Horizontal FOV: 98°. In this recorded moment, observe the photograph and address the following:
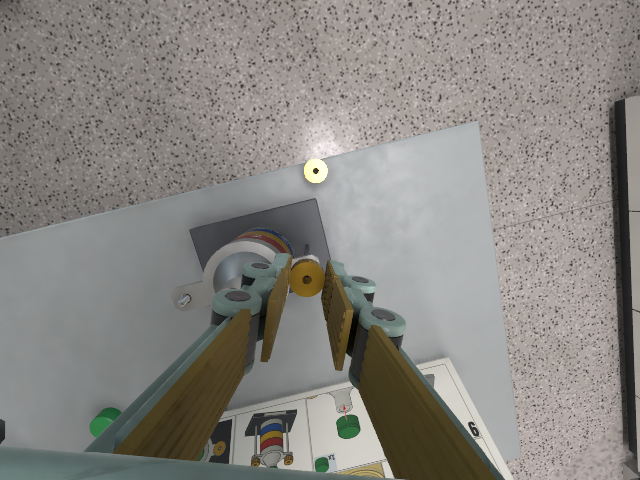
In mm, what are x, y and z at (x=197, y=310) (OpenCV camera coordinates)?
(-164, 94, 372)

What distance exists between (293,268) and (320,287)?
2.6cm

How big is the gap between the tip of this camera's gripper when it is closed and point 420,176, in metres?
0.24

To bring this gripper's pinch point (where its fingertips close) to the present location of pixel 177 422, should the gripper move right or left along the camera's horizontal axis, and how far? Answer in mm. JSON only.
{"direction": "left", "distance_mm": 24}

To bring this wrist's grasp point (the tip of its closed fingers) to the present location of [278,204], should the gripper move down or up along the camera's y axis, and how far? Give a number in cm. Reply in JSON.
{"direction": "up", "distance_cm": 7.8}

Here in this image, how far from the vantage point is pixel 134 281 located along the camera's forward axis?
36.2cm

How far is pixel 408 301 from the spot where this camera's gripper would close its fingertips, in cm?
23.3

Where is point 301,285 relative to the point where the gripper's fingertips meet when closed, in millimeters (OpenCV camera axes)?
(-5, 2, 18)

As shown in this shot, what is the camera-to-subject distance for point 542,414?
143.7 centimetres

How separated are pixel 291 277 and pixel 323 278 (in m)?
0.03

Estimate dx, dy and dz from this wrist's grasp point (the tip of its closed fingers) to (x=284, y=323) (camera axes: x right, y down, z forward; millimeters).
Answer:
(-39, 81, 184)

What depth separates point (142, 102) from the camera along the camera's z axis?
1.10 meters

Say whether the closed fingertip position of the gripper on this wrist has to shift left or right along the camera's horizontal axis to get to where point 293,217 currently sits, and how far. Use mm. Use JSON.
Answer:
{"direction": "left", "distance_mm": 23}

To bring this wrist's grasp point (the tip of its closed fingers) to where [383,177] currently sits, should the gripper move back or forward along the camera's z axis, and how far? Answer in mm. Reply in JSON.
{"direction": "forward", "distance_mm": 155}

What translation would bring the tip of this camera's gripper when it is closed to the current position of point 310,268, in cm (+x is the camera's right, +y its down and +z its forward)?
(0.2, -1.2, 1.6)

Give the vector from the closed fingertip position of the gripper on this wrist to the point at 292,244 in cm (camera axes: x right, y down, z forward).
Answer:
(-2.5, -2.8, 14.9)

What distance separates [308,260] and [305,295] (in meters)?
0.03

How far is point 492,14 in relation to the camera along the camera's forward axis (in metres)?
1.10

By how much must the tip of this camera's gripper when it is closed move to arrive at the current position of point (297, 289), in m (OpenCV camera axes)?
(-0.008, 0.005, 0.018)

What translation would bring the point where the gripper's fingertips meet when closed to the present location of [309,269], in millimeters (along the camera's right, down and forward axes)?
(1, -11, 16)
